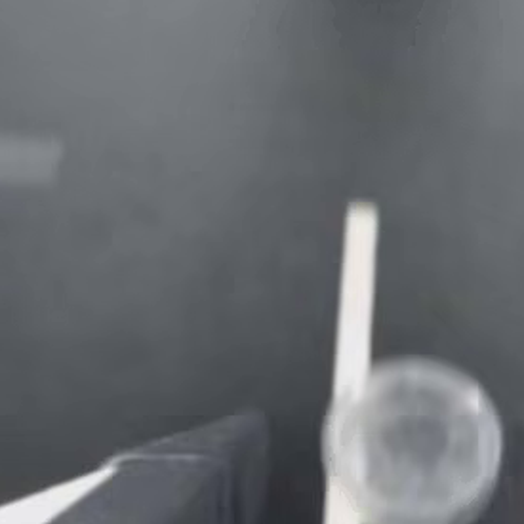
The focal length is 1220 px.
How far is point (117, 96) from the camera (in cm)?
39.9
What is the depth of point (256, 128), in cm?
39.6
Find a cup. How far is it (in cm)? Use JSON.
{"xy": [412, 448], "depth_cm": 31.3}
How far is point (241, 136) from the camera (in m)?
0.39
